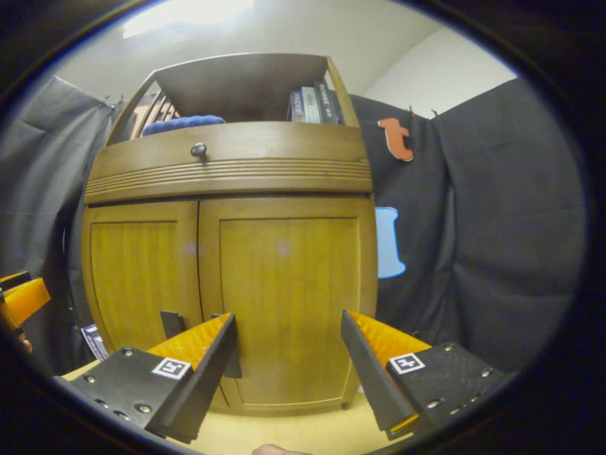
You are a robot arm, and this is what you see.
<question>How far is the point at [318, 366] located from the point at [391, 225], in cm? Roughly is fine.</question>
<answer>64 cm.</answer>
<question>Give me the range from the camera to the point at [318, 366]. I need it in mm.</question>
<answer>272 mm.</answer>
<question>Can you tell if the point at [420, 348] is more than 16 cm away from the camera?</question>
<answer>No.</answer>
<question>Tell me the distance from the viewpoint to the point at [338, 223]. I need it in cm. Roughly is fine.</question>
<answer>30 cm.</answer>
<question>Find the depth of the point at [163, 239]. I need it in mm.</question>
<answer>251 mm.</answer>
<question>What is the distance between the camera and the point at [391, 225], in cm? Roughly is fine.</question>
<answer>75 cm.</answer>
